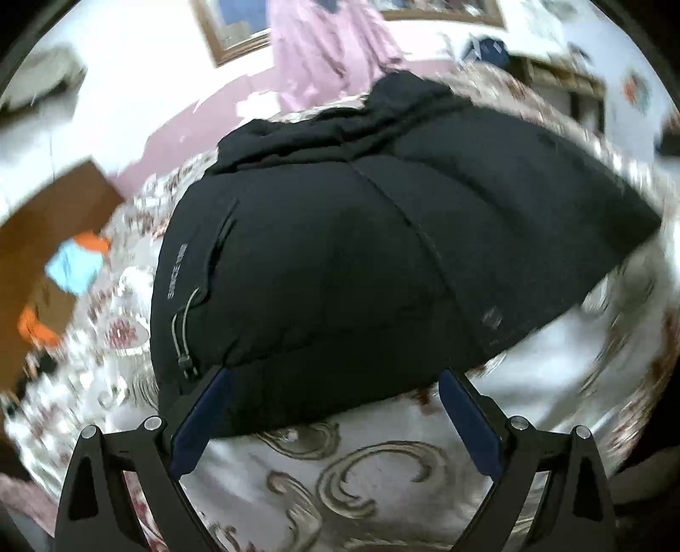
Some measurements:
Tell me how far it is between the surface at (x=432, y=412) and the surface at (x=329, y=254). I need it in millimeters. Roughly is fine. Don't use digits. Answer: one hundred fifteen millimetres
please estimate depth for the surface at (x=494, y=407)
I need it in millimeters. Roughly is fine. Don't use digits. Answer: seventy-four millimetres
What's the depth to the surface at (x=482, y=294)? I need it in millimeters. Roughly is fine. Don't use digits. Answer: one hundred thirty-nine millimetres
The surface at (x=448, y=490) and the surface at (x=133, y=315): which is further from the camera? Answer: the surface at (x=133, y=315)
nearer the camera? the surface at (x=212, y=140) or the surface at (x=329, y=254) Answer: the surface at (x=329, y=254)
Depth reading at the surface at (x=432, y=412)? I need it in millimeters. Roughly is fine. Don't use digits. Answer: one hundred thirty-one millimetres
